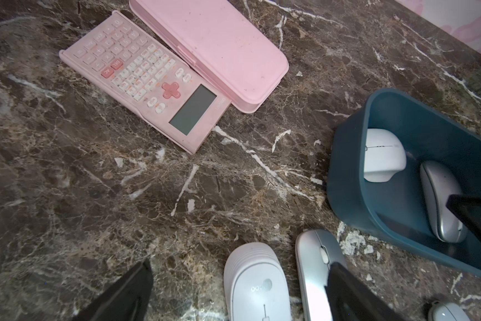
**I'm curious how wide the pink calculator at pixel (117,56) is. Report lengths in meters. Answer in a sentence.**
To fit around the pink calculator at pixel (117,56), the fingers should spread 0.079 meters.

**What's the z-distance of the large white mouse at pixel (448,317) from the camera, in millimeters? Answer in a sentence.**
From the viewpoint of this photo, the large white mouse at pixel (448,317) is 224 millimeters away.

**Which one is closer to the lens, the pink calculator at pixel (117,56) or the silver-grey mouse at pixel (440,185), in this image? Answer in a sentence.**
Between the pink calculator at pixel (117,56) and the silver-grey mouse at pixel (440,185), the one that comes first in depth is the pink calculator.

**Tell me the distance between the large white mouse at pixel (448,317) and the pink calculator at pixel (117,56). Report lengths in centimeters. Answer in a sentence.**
Measured point to point, the large white mouse at pixel (448,317) and the pink calculator at pixel (117,56) are 47.4 centimeters apart.

